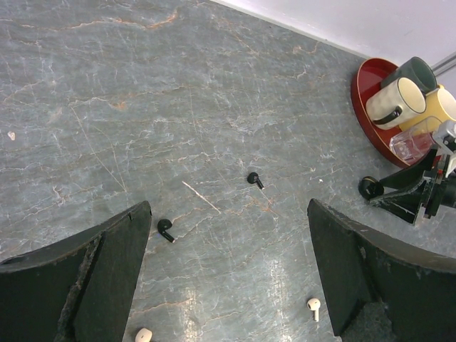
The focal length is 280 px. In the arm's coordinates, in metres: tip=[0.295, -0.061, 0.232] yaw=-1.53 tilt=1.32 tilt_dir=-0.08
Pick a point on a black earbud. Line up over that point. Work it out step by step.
Black earbud: pixel (164, 224)
Spot straight below the gripper: (152, 256)
Error right in the picture ≈ 0.009 m
Error up in the picture ≈ 0.038 m
Picture right, in the arm's axes = (cos(yaw), sin(yaw)) = (cos(-1.53), sin(-1.53)) = (0.041, -0.999)
Picture up, in the arm's axes = (-sin(yaw), cos(yaw)) = (0.999, 0.041)
Move = error right × picture right + error up × picture up = 0.009 × (0.041, -0.999) + 0.038 × (0.999, 0.041) = (0.038, -0.007) m
Goal = tip + move = (0.295, -0.061) + (0.038, -0.007) = (0.333, -0.068) m
Distance to move = √(0.038² + (-0.007)²) = 0.039 m
Lined up already (within 0.02 m)? 0.039 ≥ 0.02, so no
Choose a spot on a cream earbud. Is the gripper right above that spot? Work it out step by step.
Cream earbud: pixel (314, 304)
Spot straight below the gripper: (152, 256)
Error right in the picture ≈ 0.236 m
Error up in the picture ≈ -0.056 m
Picture right, in the arm's axes = (cos(yaw), sin(yaw)) = (cos(-1.53), sin(-1.53)) = (0.041, -0.999)
Picture up, in the arm's axes = (-sin(yaw), cos(yaw)) = (0.999, 0.041)
Move = error right × picture right + error up × picture up = 0.236 × (0.041, -0.999) + (-0.056) × (0.999, 0.041) = (-0.046, -0.238) m
Goal = tip + move = (0.295, -0.061) + (-0.046, -0.238) = (0.249, -0.299) m
Distance to move = √((-0.046)² + (-0.238)²) = 0.242 m
Lined up (within 0.02 m)? 0.242 ≥ 0.02, so no
